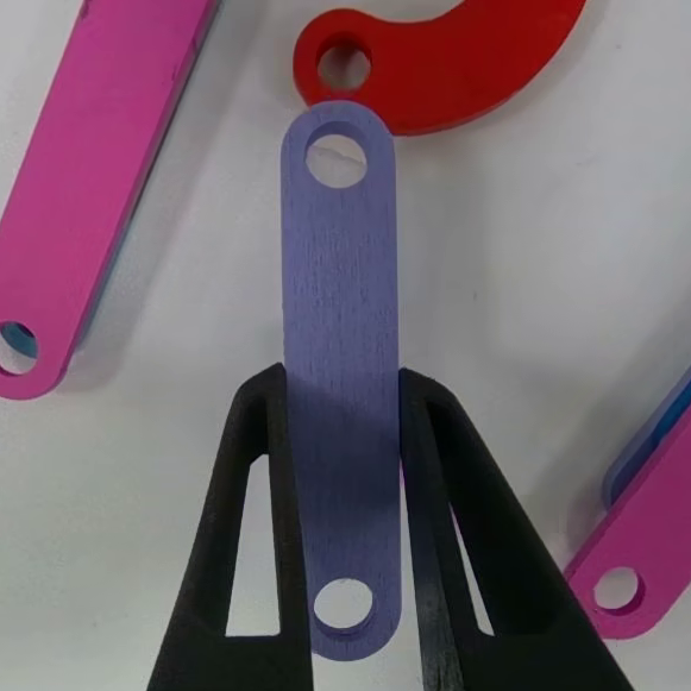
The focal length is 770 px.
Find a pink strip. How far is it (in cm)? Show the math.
Position in the image: (77, 201)
Opposite edges: (23, 163), (135, 209)
Apparent size = √((135 − 23)² + (209 − 163)²) = 121 px
Physical size ≈ 2.1 cm
Distance from the camera = focal length × physical size ÷ apparent size = 770 × 2.1 ÷ 121 = 13.4 cm
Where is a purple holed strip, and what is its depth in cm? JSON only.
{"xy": [341, 297], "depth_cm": 11.8}
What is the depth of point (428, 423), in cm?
10.9
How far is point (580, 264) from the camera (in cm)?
14.8
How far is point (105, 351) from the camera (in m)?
0.149
